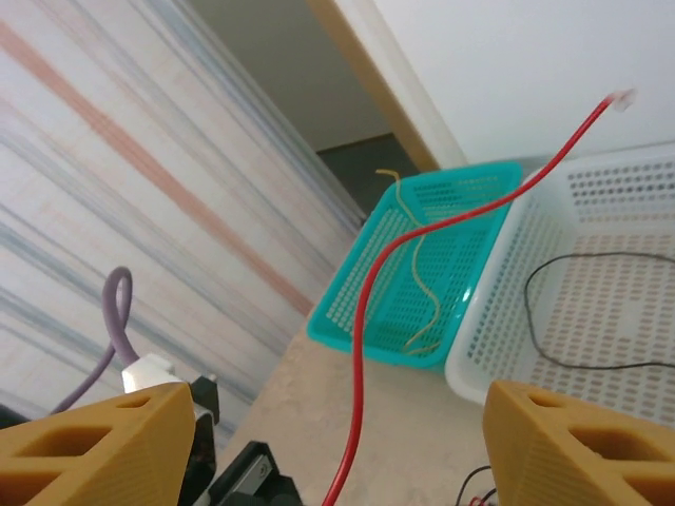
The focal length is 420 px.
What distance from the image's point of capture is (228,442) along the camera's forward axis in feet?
2.73

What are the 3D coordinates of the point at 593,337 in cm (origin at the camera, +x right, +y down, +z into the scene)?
(30.2, 10.2, 48.2)

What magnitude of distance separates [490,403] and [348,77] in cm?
295.3

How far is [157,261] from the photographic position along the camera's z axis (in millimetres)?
745

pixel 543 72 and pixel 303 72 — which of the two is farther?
pixel 303 72

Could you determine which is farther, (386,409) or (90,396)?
(90,396)

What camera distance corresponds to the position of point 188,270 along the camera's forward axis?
0.78 meters

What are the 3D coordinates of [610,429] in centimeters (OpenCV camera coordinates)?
(4.8, 3.1, 7.1)

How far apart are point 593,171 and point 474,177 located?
0.18m

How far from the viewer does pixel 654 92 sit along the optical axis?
1.699 ft

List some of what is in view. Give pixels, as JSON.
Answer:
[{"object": "black cable", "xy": [528, 298]}, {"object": "yellow cable", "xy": [415, 272]}, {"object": "red cable", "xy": [359, 316]}]

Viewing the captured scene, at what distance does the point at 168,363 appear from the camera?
7.21 inches

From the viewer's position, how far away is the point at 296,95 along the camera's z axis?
3.19 meters

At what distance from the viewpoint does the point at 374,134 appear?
10.319 feet

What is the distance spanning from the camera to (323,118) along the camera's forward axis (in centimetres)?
328.6

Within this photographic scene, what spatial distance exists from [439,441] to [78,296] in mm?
590

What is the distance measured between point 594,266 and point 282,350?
622 mm

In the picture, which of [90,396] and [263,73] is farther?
[263,73]
